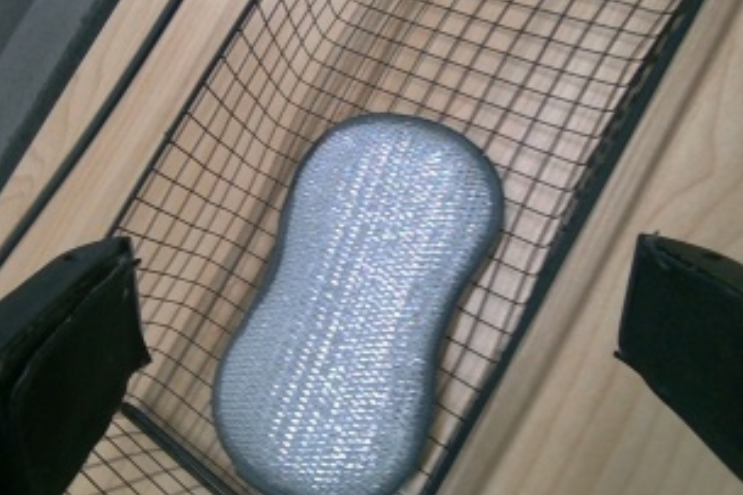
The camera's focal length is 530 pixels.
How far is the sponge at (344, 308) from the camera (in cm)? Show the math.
Actual size: about 8.0 cm
Opposite edges: (267, 277), (439, 346)
Size in the image = sqrt((439 - 267)^2 + (346 - 277)^2) = 185 px
Distance from the camera = focal length * actual size / size in the image = 530 * 8.0 / 185 = 22.9 cm
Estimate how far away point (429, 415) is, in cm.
20.8
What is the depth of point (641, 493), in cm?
19.2
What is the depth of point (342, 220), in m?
0.233
